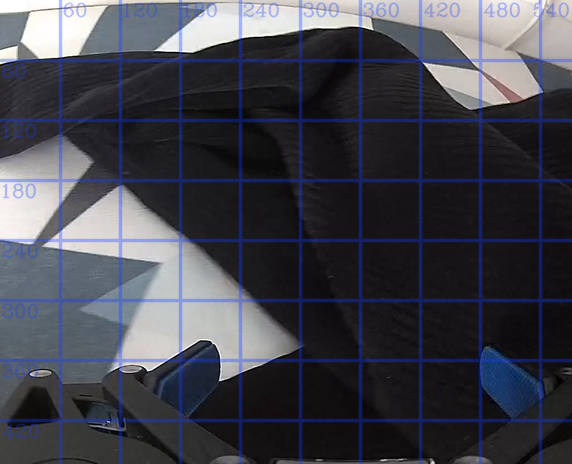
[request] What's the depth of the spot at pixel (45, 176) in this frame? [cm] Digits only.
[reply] 24.4
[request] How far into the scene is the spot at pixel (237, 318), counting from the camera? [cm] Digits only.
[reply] 21.0
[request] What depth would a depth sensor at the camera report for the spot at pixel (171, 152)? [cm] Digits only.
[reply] 24.3
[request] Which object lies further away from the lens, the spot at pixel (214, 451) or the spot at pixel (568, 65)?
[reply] spot at pixel (568, 65)
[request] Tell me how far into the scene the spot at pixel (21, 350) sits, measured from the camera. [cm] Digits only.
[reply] 18.3
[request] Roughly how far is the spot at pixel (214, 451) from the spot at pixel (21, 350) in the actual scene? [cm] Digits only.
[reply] 17.6
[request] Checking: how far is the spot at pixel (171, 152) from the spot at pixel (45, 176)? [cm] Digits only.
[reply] 9.4
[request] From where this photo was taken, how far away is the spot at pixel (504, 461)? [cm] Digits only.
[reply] 5.5
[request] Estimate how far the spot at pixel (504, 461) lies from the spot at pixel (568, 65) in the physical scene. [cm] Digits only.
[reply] 54.2
